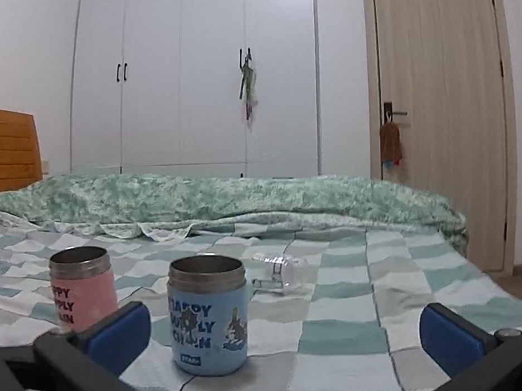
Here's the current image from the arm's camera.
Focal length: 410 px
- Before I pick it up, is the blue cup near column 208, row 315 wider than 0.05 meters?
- Yes
